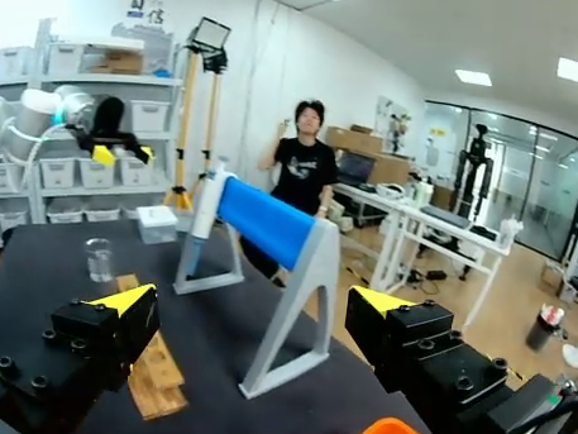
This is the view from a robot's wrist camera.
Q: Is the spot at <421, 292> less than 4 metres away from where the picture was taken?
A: Yes.
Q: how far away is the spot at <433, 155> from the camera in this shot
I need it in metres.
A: 4.53
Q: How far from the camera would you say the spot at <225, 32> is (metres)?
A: 1.57
